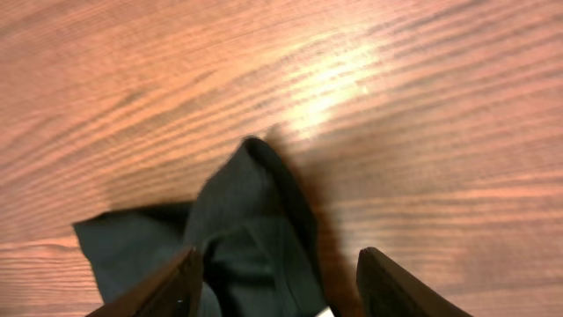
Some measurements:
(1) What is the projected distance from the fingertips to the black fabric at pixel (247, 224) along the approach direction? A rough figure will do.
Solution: 0.07 m
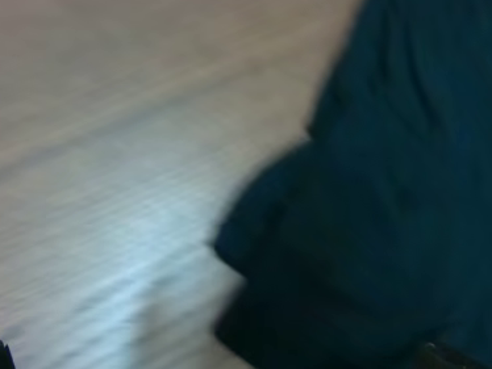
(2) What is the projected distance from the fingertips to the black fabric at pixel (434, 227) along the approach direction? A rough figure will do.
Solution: 0.14 m
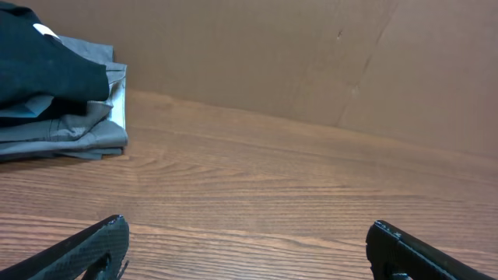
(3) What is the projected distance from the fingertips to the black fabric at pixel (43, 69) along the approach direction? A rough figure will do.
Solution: 0.22 m
